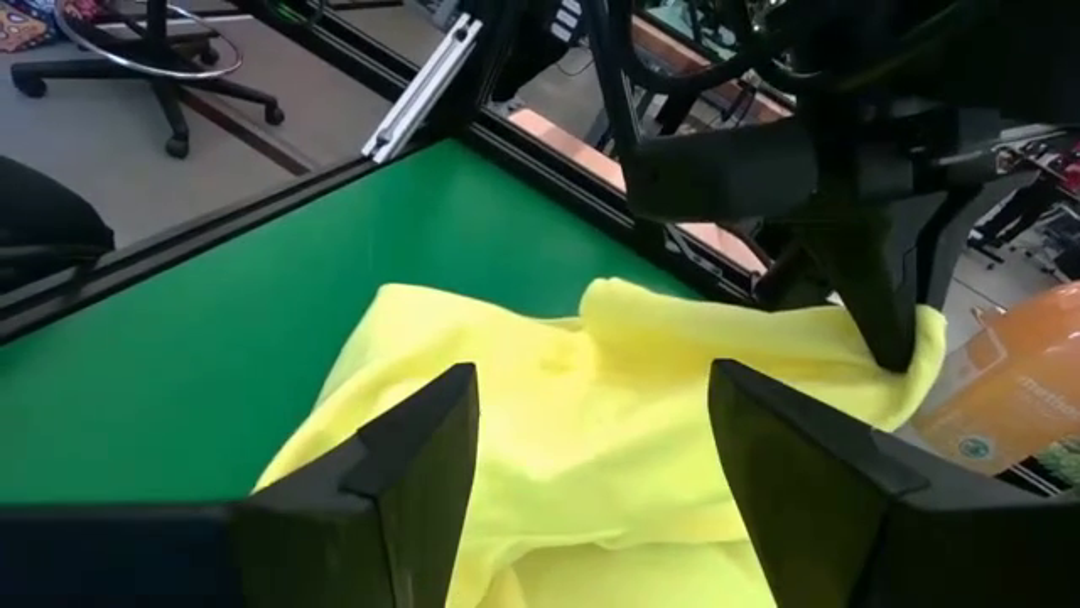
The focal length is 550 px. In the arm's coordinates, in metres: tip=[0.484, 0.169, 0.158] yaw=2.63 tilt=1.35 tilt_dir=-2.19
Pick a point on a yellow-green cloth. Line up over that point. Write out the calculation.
Yellow-green cloth: pixel (653, 551)
Going straight down, the gripper lands: below the image
Gap right in the image ≈ 0.114 m
Gap up in the image ≈ 0.070 m
Image right, in the arm's axes = (cos(yaw), sin(yaw)) = (cos(2.63), sin(2.63)) = (-0.872, 0.490)
Image up, in the arm's axes = (-sin(yaw), cos(yaw)) = (-0.490, -0.872)
Move = gap right · image right + gap up · image up = 0.114 · (-0.872, 0.490) + 0.070 · (-0.490, -0.872) = (-0.134, -0.005) m
Target = tip + move = (0.484, 0.169) + (-0.134, -0.005) = (0.350, 0.164) m
Distance to move = √((-0.134)² + (-0.005)²) = 0.134 m
Lined up to begin with (within 0.02 m)? 0.134 ≥ 0.02, so no
